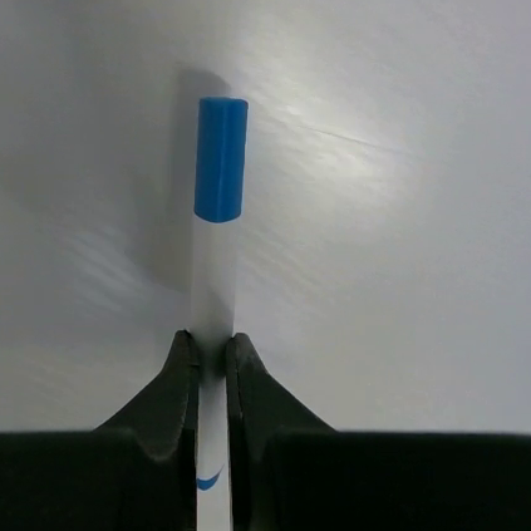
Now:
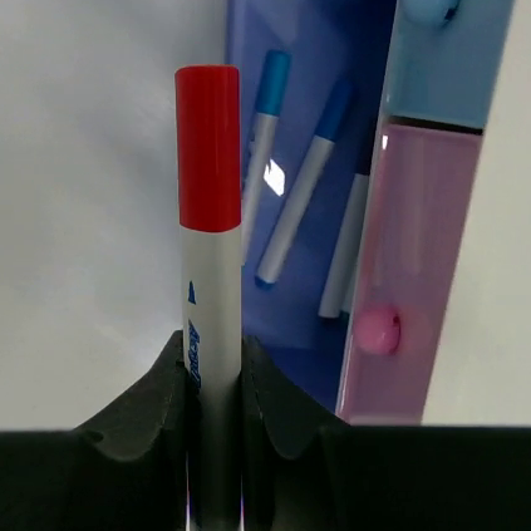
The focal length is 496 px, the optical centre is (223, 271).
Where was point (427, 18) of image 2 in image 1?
out of view
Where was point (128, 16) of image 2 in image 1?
out of view
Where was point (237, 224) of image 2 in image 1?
moved
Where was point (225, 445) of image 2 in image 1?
moved
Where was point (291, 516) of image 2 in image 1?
on the gripper
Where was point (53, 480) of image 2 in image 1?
on the gripper
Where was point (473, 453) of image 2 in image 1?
on the gripper
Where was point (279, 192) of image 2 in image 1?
out of view
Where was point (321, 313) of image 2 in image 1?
out of view
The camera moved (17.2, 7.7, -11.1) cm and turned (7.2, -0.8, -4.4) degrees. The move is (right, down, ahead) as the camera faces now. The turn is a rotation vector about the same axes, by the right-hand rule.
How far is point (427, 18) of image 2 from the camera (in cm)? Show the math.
Match in image 1: out of view, so can't triangulate
Depth ≈ 14.8 cm
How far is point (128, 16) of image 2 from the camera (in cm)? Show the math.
Match in image 1: out of view, so can't triangulate
Depth ≈ 25.1 cm
